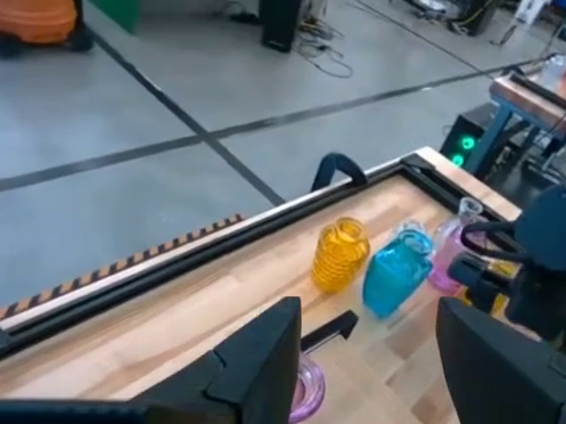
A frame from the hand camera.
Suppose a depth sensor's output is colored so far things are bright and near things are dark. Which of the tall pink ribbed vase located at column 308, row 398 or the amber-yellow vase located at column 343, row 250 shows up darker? The tall pink ribbed vase.
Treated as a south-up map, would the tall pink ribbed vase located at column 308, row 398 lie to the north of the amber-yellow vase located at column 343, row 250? Yes.
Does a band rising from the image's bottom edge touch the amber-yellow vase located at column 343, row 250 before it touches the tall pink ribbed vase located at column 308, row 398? No.
